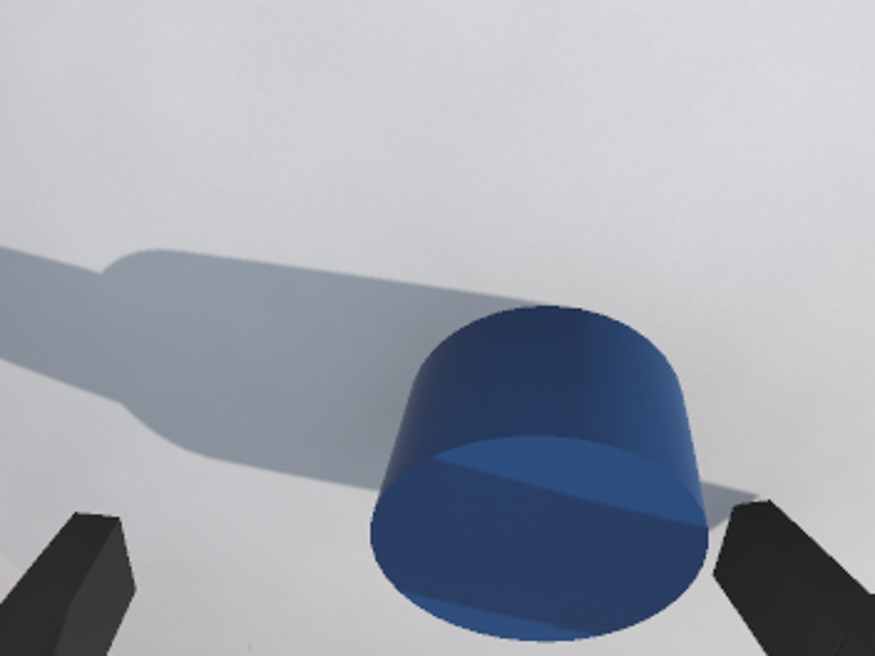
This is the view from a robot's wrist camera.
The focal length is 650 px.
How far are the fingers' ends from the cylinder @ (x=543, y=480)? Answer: about 3.2 cm
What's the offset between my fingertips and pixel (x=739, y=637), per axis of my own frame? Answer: right: 6.6 cm / down: 3.6 cm / forward: 1.1 cm
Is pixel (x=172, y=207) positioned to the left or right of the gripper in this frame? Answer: left
